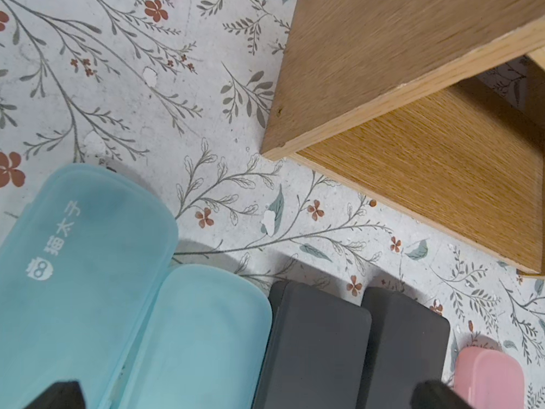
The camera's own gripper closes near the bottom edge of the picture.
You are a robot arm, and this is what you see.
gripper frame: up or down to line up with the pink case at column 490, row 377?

down

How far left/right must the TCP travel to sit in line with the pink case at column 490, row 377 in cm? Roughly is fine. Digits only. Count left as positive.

-21

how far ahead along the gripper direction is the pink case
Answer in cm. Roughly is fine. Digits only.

16

